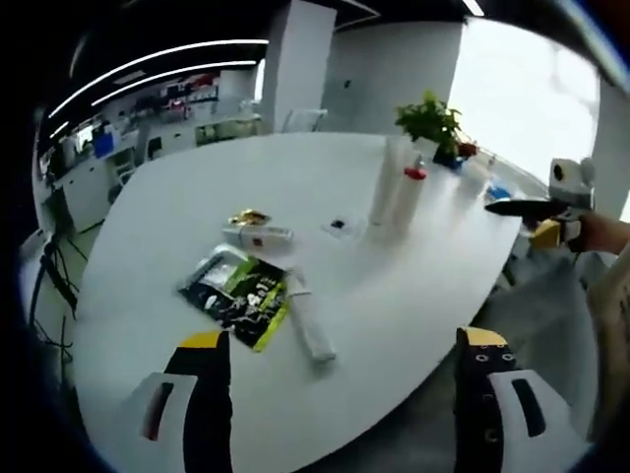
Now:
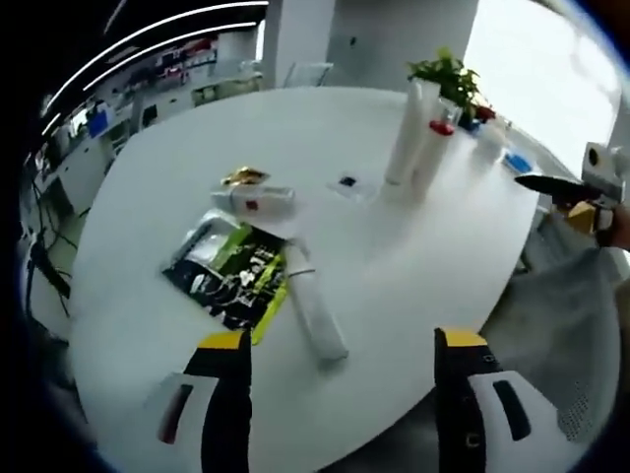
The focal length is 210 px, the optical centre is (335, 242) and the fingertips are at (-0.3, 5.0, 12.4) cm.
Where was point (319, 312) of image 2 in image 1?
[312, 324]
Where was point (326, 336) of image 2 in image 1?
[317, 343]
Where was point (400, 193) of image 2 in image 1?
[383, 232]
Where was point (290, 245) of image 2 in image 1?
[289, 275]
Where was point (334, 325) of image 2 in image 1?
[324, 334]
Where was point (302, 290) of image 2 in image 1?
[299, 307]
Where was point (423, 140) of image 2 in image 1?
[399, 186]
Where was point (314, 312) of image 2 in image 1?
[308, 324]
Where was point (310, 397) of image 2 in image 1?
[304, 396]
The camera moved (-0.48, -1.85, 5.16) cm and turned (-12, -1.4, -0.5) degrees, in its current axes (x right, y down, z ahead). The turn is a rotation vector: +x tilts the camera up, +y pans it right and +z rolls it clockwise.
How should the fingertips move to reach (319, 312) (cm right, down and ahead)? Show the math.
Same point in image 1: (312, 324)
Lens distortion: too large to triangulate
Estimated depth ≈ 17.2 cm
Right of the camera ≈ -1.3 cm
Down from the camera ≈ 6.0 cm
From the fingertips = (right, down, depth) - fingertips = (-1.3, 6.0, 17.2) - (-0.3, 5.0, 12.4) = (-1.0, 1.0, 4.8) cm
Between the fingers? no
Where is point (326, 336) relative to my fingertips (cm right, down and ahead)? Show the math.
Same point in image 1: (317, 343)
Lens distortion: small
With the camera's turn undone = (317, 343) rotated by (12, 1.4, 0.5) degrees = (323, 293)
Disparity in y = 293 - 336 = -43 px
Pixels from centre = 293 - 242 = 51 px
Depth = (focal length · move down - pixels from centre · move ahead) / disparity = (210 · (-1.85) - 51 · 5.16) / (-43) = (-388.5 - 263.16) / (-43) = -651.66 / (-43) = 15.2 cm
Right of the camera ≈ -0.7 cm
Down from the camera ≈ 7.3 cm
From the fingertips = (right, down, depth) - fingertips = (-0.7, 7.3, 15.2) - (-0.3, 5.0, 12.4) = (-0.4, 2.3, 2.8) cm
Between the fingers? no
